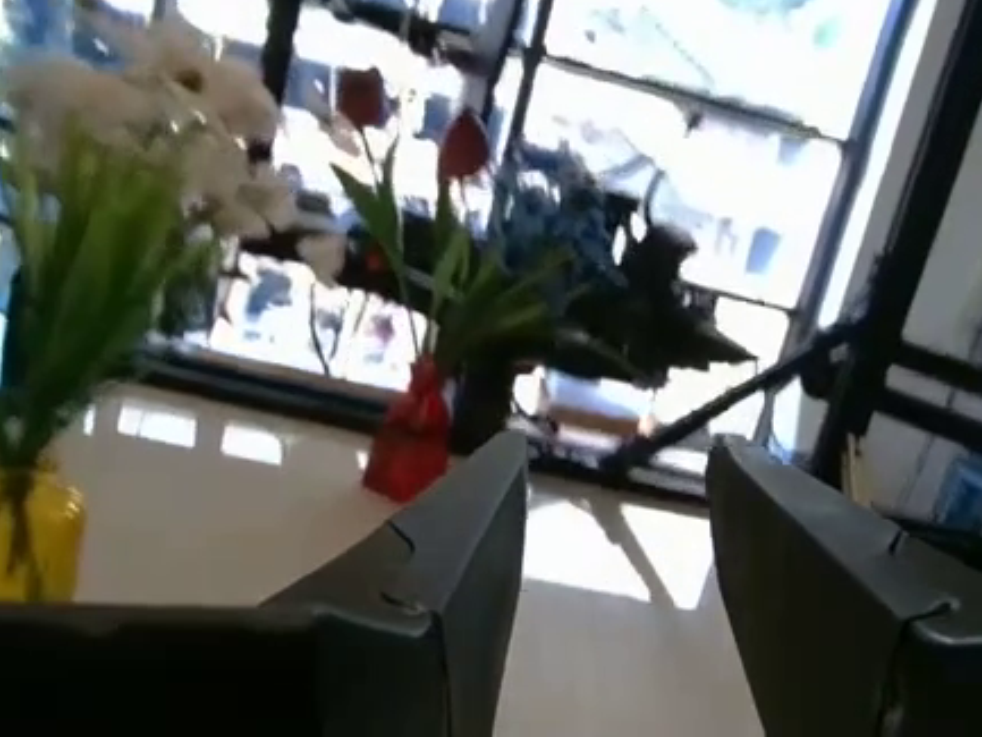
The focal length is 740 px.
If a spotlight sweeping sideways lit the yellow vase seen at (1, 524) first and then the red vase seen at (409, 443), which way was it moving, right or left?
right
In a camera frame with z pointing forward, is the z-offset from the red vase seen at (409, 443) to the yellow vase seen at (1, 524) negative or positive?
negative
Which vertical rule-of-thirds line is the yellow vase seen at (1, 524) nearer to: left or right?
left
